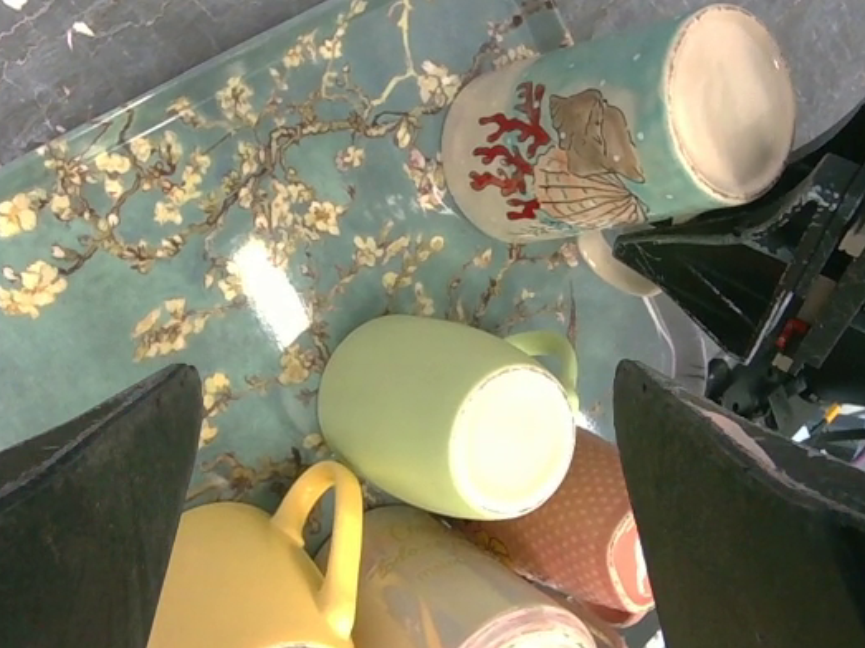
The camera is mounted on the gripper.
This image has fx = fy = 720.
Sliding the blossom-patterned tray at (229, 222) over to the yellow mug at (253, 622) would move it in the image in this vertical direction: down.
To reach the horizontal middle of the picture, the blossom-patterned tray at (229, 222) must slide right.
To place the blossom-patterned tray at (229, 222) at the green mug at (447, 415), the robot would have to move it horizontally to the right in the image.
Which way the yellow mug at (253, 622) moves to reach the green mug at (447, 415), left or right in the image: right.
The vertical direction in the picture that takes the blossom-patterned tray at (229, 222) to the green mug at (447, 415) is down.
